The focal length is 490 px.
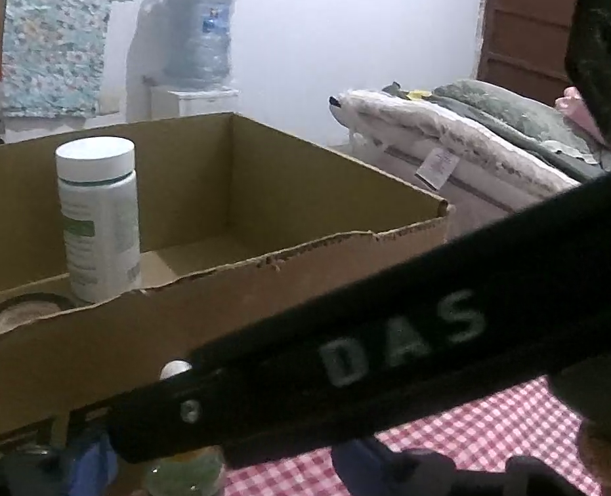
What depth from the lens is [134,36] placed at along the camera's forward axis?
1676 millimetres

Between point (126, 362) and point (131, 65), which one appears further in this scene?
point (131, 65)

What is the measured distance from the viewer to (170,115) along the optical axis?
173.2 centimetres

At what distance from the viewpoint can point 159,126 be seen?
352mm

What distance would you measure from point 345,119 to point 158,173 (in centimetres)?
57.3

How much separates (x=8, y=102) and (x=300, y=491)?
1738 mm

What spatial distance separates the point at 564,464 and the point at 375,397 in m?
0.25

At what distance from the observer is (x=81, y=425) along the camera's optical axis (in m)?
0.16

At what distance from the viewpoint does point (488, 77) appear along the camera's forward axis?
297.5cm

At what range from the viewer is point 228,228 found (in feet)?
1.40

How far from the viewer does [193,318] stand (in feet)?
0.55

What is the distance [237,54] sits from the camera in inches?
77.66

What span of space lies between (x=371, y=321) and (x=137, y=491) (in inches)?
7.18

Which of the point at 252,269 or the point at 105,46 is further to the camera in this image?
the point at 105,46

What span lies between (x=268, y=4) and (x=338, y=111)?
133.3cm

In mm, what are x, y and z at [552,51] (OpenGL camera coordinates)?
(1531, 1221, -2561)

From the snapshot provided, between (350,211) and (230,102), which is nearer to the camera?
(350,211)

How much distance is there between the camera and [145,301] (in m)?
0.15

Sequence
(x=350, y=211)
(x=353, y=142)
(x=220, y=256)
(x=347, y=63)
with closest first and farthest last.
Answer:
1. (x=350, y=211)
2. (x=220, y=256)
3. (x=353, y=142)
4. (x=347, y=63)

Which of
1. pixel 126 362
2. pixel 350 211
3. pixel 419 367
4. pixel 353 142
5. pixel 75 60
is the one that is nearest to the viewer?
pixel 419 367

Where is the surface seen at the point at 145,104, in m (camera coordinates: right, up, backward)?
(-0.607, 0.579, -1.812)

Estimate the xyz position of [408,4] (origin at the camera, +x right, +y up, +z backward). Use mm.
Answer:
(602, 1343, -2441)

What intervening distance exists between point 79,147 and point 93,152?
1.7 centimetres
